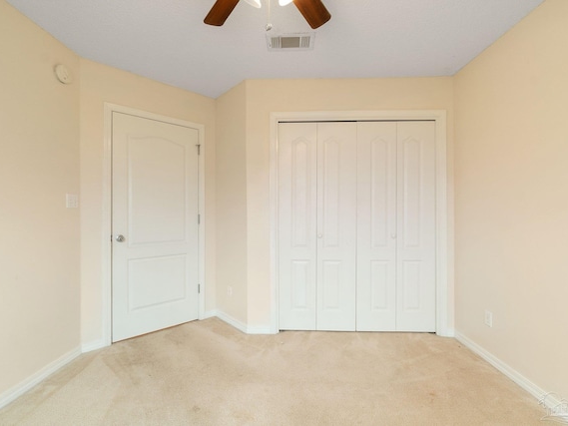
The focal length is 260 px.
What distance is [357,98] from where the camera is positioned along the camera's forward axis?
253 cm

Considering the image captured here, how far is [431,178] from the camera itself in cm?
251

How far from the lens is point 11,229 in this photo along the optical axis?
5.25 ft

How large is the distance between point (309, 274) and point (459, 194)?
159cm

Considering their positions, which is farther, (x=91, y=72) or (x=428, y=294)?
(x=428, y=294)

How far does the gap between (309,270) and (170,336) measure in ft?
4.91

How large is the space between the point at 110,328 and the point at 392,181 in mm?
2963

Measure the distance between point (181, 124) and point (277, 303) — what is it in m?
2.11

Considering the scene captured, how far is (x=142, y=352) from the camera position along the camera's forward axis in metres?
2.14

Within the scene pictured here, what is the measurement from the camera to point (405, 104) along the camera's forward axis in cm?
252

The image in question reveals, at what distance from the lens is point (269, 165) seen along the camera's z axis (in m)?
2.52

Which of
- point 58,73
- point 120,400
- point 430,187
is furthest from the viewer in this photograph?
point 430,187

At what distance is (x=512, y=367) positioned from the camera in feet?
6.21

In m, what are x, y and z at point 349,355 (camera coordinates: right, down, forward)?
(0.54, 1.19, 2.16)

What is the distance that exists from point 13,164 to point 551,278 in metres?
3.51

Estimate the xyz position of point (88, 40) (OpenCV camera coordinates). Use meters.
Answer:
(-1.50, -1.32, 1.89)

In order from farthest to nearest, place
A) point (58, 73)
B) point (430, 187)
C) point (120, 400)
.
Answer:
1. point (430, 187)
2. point (58, 73)
3. point (120, 400)

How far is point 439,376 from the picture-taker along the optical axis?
6.23 feet

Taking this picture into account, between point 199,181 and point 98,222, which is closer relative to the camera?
point 98,222

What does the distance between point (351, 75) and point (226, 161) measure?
152 centimetres

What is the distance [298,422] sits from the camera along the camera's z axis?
1.46 meters

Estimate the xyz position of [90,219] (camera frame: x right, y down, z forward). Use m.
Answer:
(-1.68, 0.06, 2.15)

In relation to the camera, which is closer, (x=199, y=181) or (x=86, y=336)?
(x=86, y=336)
